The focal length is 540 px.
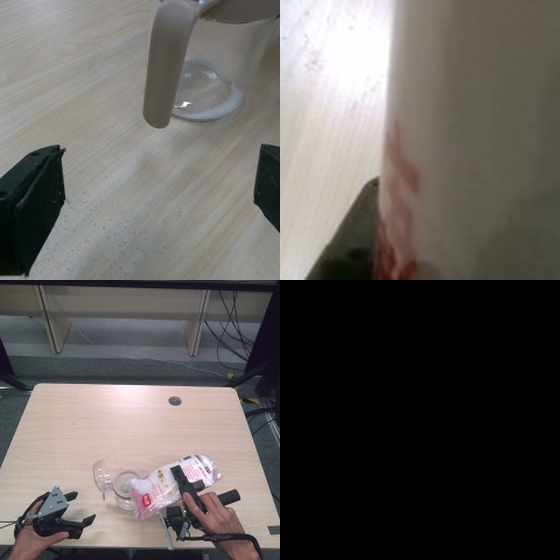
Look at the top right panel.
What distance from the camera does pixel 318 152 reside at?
1.066ft

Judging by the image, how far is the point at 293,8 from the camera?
0.27 metres

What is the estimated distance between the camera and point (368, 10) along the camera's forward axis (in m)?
0.33

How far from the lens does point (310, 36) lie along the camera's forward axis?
0.29 m

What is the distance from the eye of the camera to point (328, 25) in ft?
0.98
